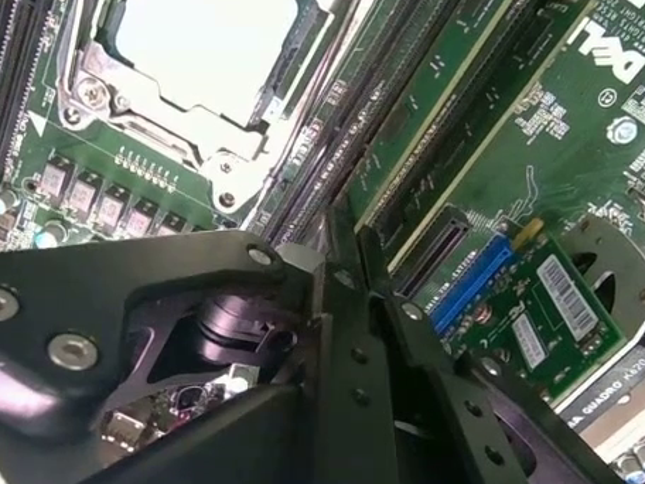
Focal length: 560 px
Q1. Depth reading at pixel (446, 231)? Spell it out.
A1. Eighteen centimetres

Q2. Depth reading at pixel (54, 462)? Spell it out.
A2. Seven centimetres

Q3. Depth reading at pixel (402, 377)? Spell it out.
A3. Eleven centimetres

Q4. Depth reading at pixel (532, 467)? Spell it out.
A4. Eleven centimetres

